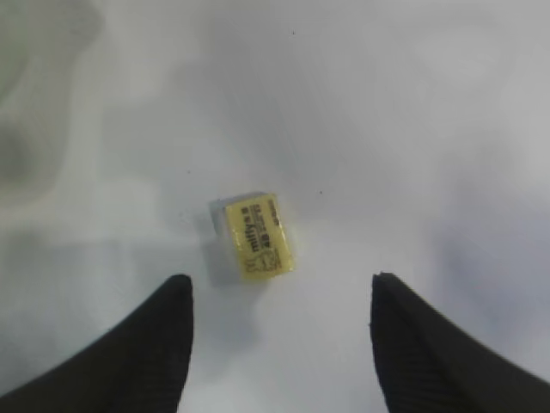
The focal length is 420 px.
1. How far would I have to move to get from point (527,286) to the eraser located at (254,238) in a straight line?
12.3cm
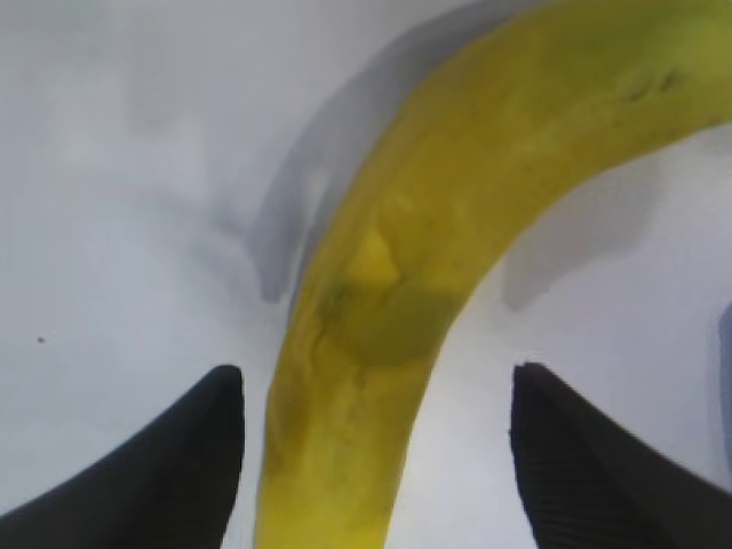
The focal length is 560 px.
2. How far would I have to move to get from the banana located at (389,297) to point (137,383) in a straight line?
8.7cm
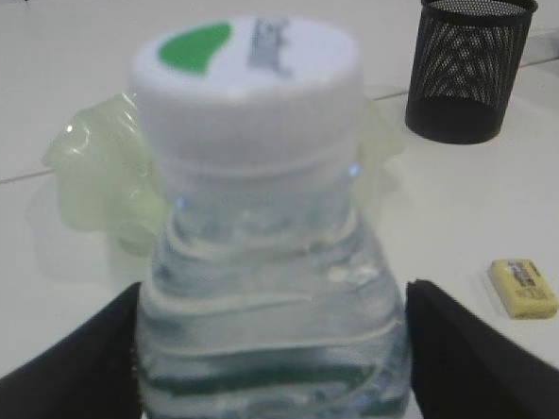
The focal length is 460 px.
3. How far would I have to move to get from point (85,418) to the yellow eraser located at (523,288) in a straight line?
22.7cm
